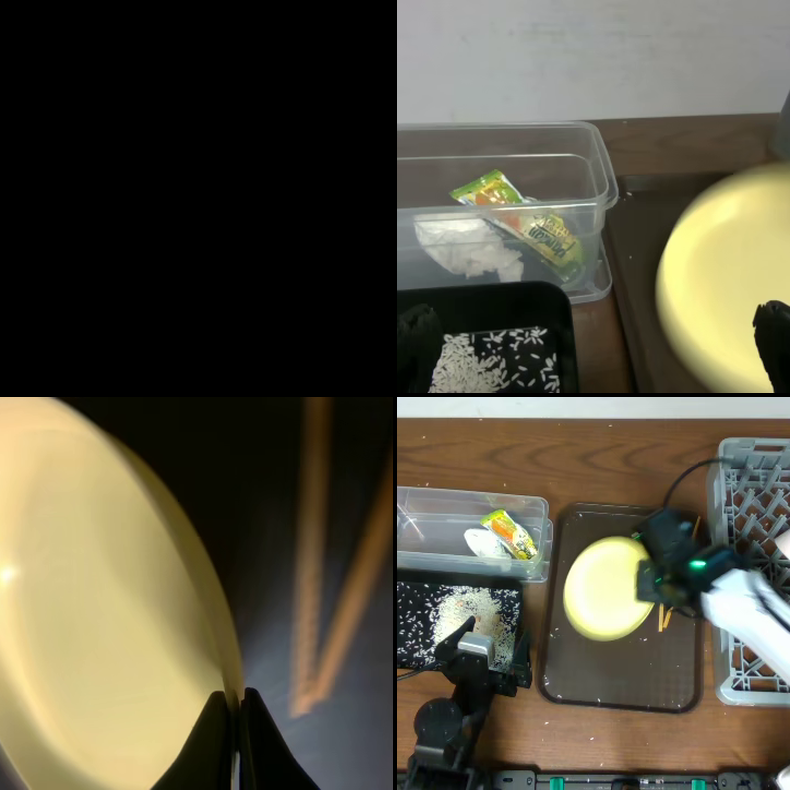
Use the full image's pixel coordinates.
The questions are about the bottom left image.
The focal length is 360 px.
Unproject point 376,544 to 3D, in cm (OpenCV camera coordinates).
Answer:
(9.0, -2.4, 17.0)

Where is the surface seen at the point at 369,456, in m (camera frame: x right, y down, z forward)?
(0.085, -0.067, 0.165)

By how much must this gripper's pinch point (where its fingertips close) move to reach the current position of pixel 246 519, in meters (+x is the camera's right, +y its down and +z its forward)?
(0.018, -0.073, 0.090)

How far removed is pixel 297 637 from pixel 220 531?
0.070 meters

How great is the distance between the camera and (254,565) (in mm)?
187

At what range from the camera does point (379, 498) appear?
0.547 ft

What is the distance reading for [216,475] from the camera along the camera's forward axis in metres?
0.185

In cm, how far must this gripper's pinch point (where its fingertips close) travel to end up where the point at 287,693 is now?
10.9

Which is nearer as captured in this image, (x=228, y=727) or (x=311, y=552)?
(x=228, y=727)

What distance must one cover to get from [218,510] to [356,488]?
0.070 metres

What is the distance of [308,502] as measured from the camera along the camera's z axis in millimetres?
176

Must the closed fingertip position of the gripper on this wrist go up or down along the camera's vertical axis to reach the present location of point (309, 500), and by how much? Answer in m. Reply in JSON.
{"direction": "up", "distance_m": 0.082}

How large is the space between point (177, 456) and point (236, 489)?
0.118 feet

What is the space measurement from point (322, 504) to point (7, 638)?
17.2cm

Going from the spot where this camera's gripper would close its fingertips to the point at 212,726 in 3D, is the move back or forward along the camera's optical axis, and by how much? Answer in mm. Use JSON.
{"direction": "back", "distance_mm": 22}

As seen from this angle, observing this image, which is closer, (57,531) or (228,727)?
(228,727)

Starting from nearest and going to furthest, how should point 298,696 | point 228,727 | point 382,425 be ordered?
point 228,727 → point 382,425 → point 298,696

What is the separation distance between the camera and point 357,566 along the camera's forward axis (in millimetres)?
174

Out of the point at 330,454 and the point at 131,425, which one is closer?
the point at 330,454

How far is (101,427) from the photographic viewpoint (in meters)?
0.196

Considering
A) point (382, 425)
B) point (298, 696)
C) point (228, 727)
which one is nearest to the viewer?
point (228, 727)

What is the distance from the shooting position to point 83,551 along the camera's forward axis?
0.518ft

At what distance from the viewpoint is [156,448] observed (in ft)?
0.625

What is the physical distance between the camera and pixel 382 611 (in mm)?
175

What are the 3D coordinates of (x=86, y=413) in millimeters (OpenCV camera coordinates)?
(-59, -98, 197)

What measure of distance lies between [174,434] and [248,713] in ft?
0.515

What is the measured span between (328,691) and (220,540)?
0.101m
